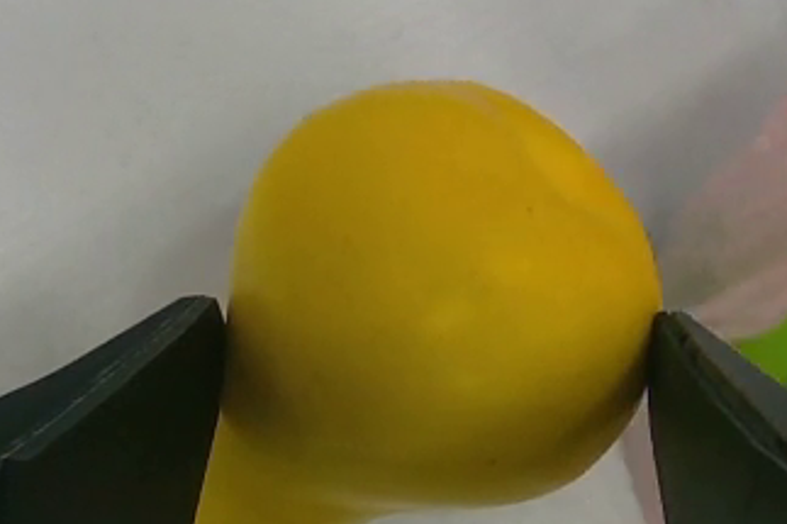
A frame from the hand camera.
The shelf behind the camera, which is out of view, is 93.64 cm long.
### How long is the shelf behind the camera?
The shelf is 93.64 cm long.

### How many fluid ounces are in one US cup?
8 fluid ounces

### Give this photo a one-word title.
Grip

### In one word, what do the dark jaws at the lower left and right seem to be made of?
Plastic

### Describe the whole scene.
A smooth, rounded yellow object sits between two dark gripper jaws, with more yellow showing below it at the lower left. The surface behind is pale grey. At the right edge there is something pinkish and a small patch of bright green.

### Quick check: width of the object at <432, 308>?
~0.060 meters

